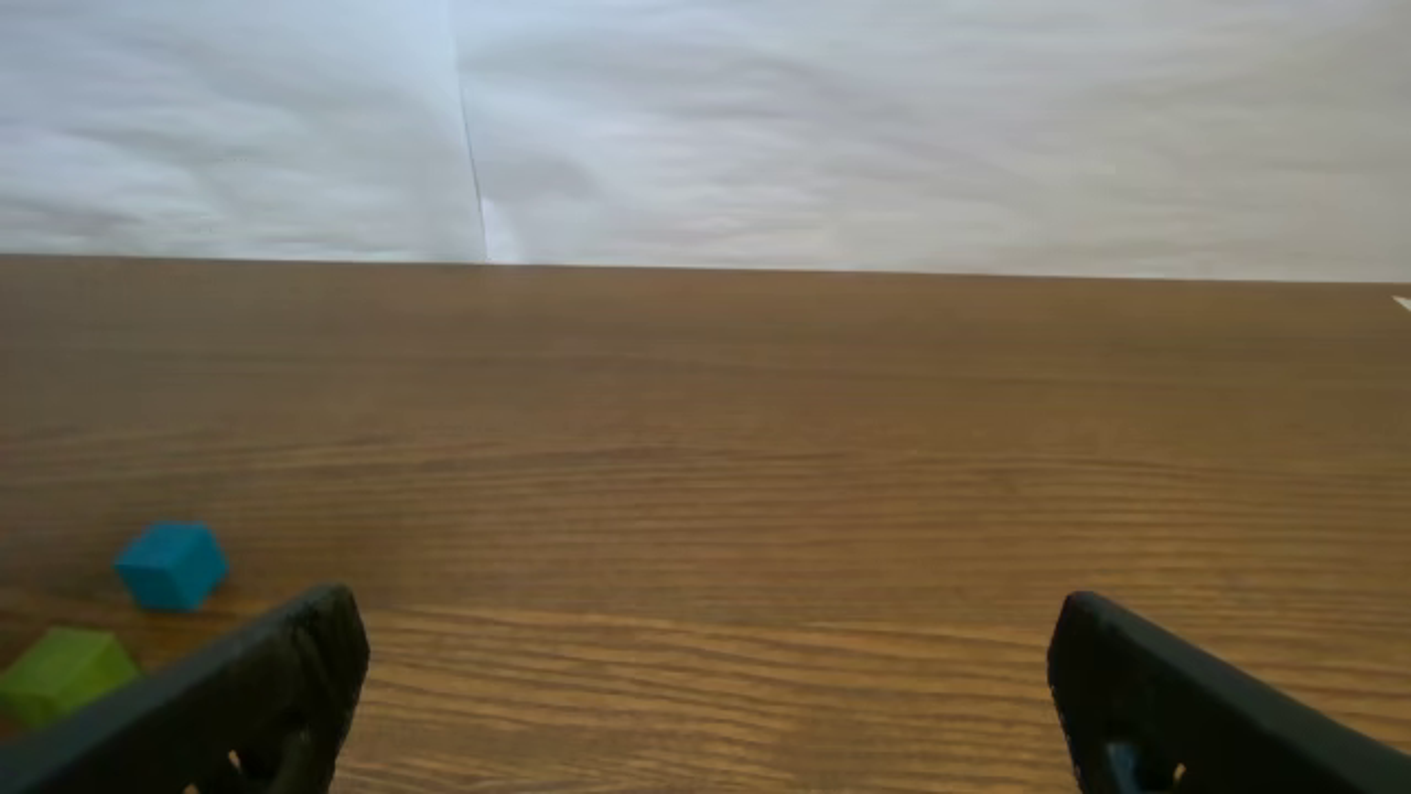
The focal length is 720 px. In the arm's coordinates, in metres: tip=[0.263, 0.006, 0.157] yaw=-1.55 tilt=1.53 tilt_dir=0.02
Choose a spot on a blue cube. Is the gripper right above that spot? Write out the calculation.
Blue cube: at (173, 565)
Going straight down, the gripper lands: below the picture
Error right in the picture ≈ -0.230 m
Error up in the picture ≈ 0.154 m
Picture right, in the arm's axes = (cos(yaw), sin(yaw)) = (cos(-1.55), sin(-1.55)) = (0.021, -1.000)
Picture up, in the arm's axes = (-sin(yaw), cos(yaw)) = (1.000, 0.021)
Move = error right * picture right + error up * picture up = -0.230 * (0.021, -1.000) + 0.154 * (1.000, 0.021) = (0.149, 0.233) m
Target = tip + move = (0.263, 0.006) + (0.149, 0.233) = (0.412, 0.239) m
Distance to move = sqrt(0.149^2 + 0.233^2) = 0.277 m
Lined up (within 0.02 m)? 0.277 >= 0.02, so no
